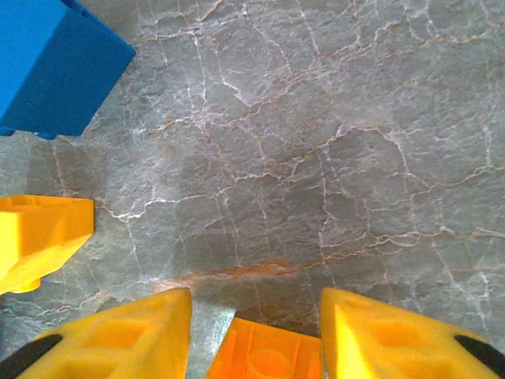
Which way the blue lego seen at (50, 66) moves to reach the orange lego seen at (272, 358), left or right in the image: right.
The vertical direction in the image that takes the gripper away from the blue lego seen at (50, 66) is down.
